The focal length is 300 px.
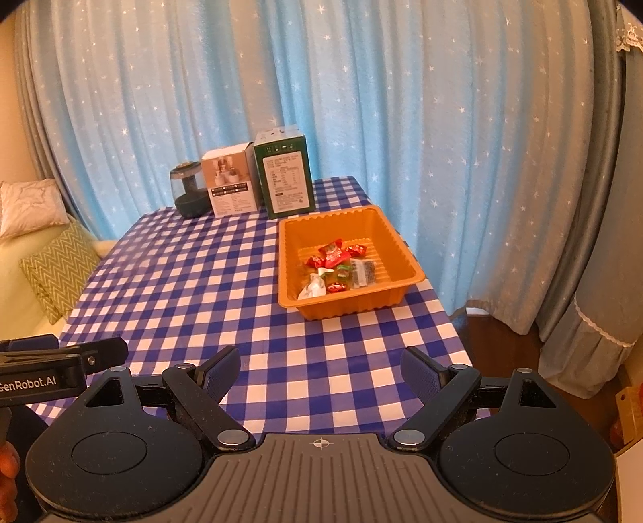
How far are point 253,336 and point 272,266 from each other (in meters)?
0.187

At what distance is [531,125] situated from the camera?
0.775m

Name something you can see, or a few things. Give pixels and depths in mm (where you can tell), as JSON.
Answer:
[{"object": "dark flat packet", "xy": [364, 272], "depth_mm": 517}, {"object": "white wrapper", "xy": [314, 289]}, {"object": "pale cushion", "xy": [30, 207]}, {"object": "wooden floor", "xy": [494, 342], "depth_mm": 1252}]

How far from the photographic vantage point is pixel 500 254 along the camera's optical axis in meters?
1.146

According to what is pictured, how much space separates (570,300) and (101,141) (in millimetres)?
2277

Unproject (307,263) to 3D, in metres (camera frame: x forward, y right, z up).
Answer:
(0.586, -0.023, 0.029)

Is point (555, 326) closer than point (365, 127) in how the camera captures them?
No

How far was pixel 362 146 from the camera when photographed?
93.8 cm

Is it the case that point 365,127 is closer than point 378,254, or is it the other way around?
point 378,254

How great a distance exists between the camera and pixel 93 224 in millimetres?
1355

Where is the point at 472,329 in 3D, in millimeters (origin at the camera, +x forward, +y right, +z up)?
(1329, 749, -251)

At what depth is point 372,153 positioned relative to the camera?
38.73 inches

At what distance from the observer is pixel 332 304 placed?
1.468 feet

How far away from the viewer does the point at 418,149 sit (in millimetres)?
918

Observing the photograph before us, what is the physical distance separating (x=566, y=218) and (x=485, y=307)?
0.636 m

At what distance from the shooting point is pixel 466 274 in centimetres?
120.6

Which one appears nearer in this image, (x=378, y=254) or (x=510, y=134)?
(x=378, y=254)

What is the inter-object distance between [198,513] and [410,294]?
19.14 inches
